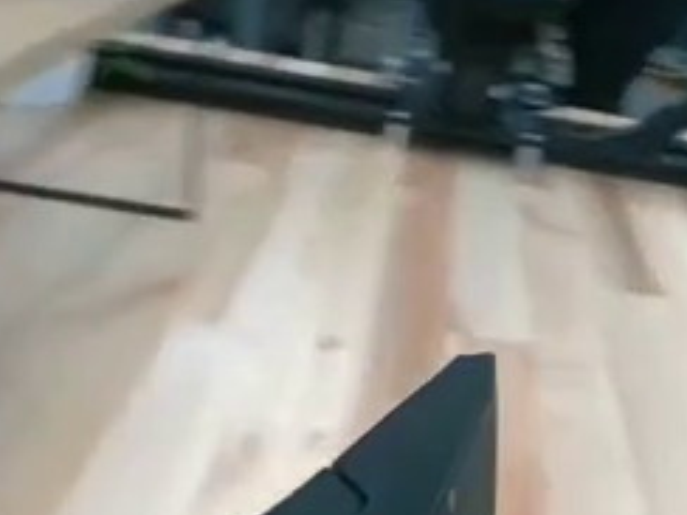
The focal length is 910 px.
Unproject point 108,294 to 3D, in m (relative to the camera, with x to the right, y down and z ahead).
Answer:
(-0.115, 0.018, 0.492)

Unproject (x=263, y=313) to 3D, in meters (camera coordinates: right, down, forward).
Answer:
(-0.039, 0.029, 0.488)

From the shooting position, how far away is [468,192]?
68.1 centimetres

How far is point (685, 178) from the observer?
0.752 meters

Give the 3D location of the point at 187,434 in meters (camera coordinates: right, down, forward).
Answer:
(-0.061, 0.073, 0.394)

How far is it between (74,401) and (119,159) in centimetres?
28.2

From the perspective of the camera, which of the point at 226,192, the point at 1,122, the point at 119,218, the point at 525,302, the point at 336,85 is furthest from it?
the point at 336,85

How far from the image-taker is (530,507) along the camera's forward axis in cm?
36.7

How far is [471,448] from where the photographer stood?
0.265 ft

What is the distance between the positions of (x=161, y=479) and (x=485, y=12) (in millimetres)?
448

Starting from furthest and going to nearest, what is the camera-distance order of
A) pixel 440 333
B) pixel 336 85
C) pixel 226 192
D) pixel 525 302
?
pixel 336 85 > pixel 226 192 > pixel 525 302 > pixel 440 333

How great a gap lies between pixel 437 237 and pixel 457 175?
0.126m

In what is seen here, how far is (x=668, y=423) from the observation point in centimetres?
43.0

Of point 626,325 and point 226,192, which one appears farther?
point 226,192

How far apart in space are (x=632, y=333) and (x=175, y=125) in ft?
1.311

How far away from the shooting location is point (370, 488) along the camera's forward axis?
72 mm

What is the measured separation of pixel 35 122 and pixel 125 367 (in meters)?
0.331

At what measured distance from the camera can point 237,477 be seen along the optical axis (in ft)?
1.222

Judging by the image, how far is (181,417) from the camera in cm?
40.4

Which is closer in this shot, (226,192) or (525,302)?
(525,302)

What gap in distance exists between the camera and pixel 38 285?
49.4 cm

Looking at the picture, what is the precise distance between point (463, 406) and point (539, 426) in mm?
346

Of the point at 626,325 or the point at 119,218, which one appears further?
the point at 119,218
